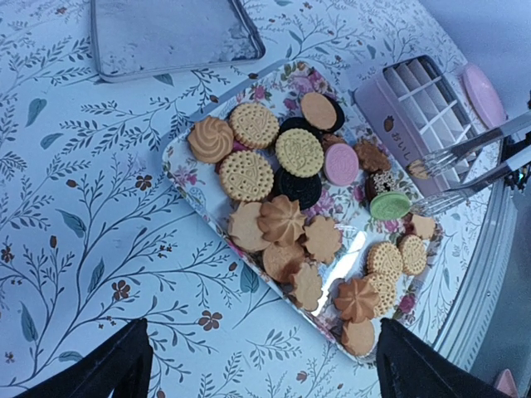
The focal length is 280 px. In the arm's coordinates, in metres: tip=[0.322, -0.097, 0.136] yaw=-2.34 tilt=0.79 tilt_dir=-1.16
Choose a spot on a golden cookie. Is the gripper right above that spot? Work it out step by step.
Golden cookie: pixel (299, 151)
Spot straight below the gripper: (204, 301)
Error right in the picture ≈ 0.077 m
Error up in the picture ≈ 0.132 m
Picture right, in the arm's axes = (cos(yaw), sin(yaw)) = (cos(-2.34), sin(-2.34)) = (-0.696, -0.718)
Picture up, in the arm's axes = (-sin(yaw), cos(yaw)) = (0.718, -0.696)
Move = error right * picture right + error up * picture up = 0.077 * (-0.696, -0.718) + 0.132 * (0.718, -0.696) = (0.041, -0.147) m
New position = tip + move = (0.322, -0.097) + (0.041, -0.147) = (0.363, -0.244) m
Distance to move = sqrt(0.041^2 + (-0.147)^2) = 0.153 m
Lined up (within 0.02 m)? 0.153 >= 0.02, so no
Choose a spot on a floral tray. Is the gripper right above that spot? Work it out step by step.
Floral tray: pixel (279, 90)
Spot straight below the gripper: (204, 301)
Error right in the picture ≈ 0.069 m
Error up in the picture ≈ 0.212 m
Picture right, in the arm's axes = (cos(yaw), sin(yaw)) = (cos(-2.34), sin(-2.34)) = (-0.696, -0.718)
Picture up, in the arm's axes = (-sin(yaw), cos(yaw)) = (0.718, -0.696)
Move = error right * picture right + error up * picture up = 0.069 * (-0.696, -0.718) + 0.212 * (0.718, -0.696) = (0.104, -0.197) m
New position = tip + move = (0.322, -0.097) + (0.104, -0.197) = (0.426, -0.294) m
Distance to move = sqrt(0.104^2 + (-0.197)^2) = 0.223 m
Lined up (within 0.02 m)? 0.223 >= 0.02, so no
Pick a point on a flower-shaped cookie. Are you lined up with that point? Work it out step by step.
Flower-shaped cookie: pixel (280, 223)
Spot straight below the gripper: (204, 301)
Error right in the picture ≈ 0.054 m
Error up in the picture ≈ 0.063 m
Picture right, in the arm's axes = (cos(yaw), sin(yaw)) = (cos(-2.34), sin(-2.34)) = (-0.696, -0.718)
Picture up, in the arm's axes = (-sin(yaw), cos(yaw)) = (0.718, -0.696)
Move = error right * picture right + error up * picture up = 0.054 * (-0.696, -0.718) + 0.063 * (0.718, -0.696) = (0.008, -0.083) m
New position = tip + move = (0.322, -0.097) + (0.008, -0.083) = (0.330, -0.180) m
Distance to move = sqrt(0.008^2 + (-0.083)^2) = 0.083 m
Lined up (within 0.02 m)? 0.083 >= 0.02, so no
